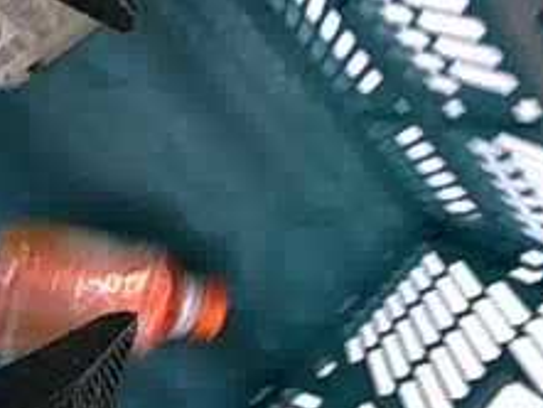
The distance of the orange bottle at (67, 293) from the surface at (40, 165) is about nine centimetres.
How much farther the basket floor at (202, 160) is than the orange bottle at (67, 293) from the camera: eight centimetres.
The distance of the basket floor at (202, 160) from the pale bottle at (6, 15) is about fourteen centimetres.
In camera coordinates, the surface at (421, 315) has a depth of thirty-five centimetres.
